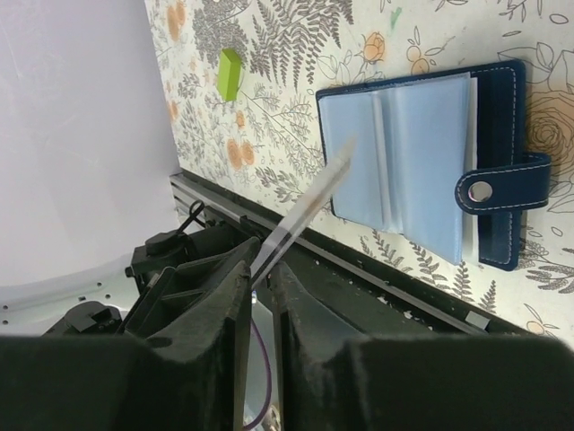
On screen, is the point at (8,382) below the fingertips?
Yes
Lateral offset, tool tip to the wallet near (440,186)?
Right: 3.8 in
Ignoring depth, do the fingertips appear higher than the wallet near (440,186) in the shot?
No
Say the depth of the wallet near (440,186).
8.2 in
